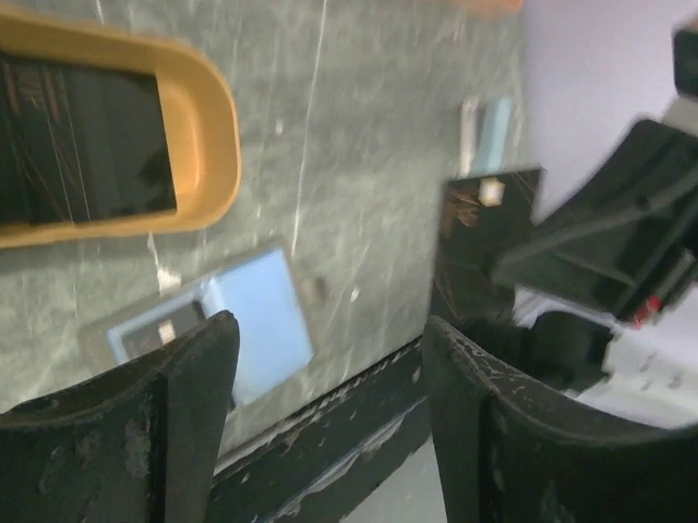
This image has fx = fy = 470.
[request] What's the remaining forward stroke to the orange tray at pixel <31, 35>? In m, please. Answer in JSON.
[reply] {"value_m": 0.140}
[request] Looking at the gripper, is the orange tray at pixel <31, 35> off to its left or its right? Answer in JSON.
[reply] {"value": "left"}
